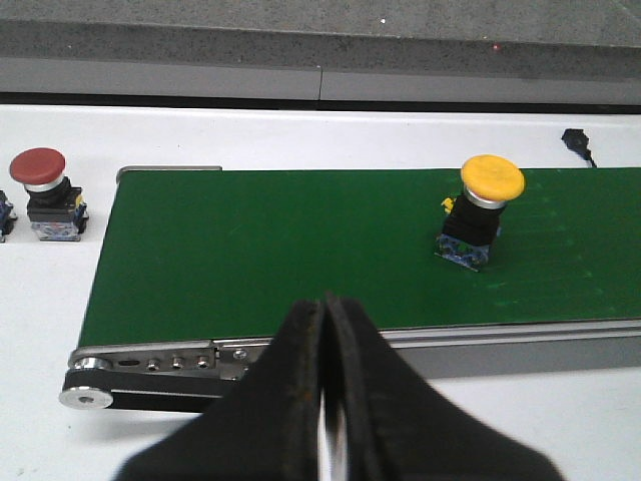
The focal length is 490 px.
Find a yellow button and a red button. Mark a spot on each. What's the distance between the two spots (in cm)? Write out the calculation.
Yellow button: pixel (491, 175), depth ≈ 31.1 cm
Red button: pixel (36, 165), depth ≈ 37.3 cm
Gap in the image plane ≈ 32.0 cm
Depth gap = 37.3 - 31.1 = 6.2 cm
Total distance = sqrt(gap in the image plane^2 + depth gap^2) = sqrt(32.0^2 + 6.2^2) = 32.6 cm
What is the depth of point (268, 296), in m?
0.319
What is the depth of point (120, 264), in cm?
32.7
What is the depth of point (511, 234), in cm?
37.3
